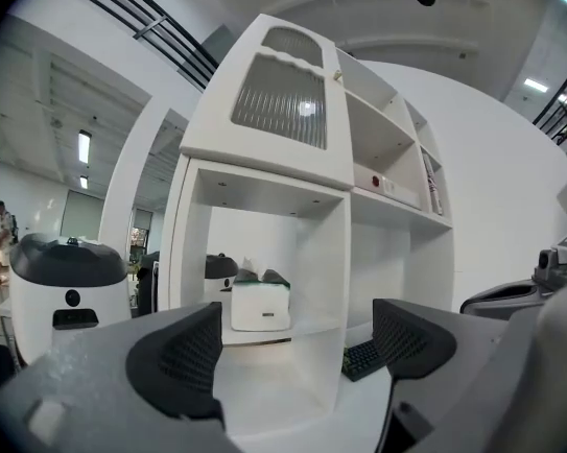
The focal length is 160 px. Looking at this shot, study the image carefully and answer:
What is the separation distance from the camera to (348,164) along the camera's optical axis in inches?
11.09

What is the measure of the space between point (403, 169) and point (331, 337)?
656 mm

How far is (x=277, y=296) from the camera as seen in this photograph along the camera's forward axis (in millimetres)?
220

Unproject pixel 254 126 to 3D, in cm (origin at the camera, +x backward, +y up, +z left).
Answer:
(-23.2, 16.3, 4.9)

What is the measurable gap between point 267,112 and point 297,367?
0.631 m

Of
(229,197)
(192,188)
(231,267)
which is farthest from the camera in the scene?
(231,267)

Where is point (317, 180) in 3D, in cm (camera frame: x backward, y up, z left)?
(-26.5, 8.2, -6.0)

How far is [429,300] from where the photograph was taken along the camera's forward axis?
0.557 meters

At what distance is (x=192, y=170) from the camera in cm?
20.5

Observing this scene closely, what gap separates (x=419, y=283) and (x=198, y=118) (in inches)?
41.53

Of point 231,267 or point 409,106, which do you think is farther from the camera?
point 231,267

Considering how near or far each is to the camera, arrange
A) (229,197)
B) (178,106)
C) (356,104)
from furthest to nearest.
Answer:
1. (178,106)
2. (356,104)
3. (229,197)

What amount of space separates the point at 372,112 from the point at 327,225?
41.7 cm

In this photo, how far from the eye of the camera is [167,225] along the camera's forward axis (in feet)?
0.610

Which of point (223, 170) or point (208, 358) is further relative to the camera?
point (223, 170)

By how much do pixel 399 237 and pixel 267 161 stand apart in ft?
2.968

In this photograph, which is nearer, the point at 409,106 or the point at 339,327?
the point at 339,327

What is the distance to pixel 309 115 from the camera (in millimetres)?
275

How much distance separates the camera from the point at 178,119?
132.4cm

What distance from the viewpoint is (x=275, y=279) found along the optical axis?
0.241 m

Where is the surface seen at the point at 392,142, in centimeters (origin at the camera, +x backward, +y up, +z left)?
(-50.8, 34.3, -43.2)

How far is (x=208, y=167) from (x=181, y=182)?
44 millimetres

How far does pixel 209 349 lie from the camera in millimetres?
69
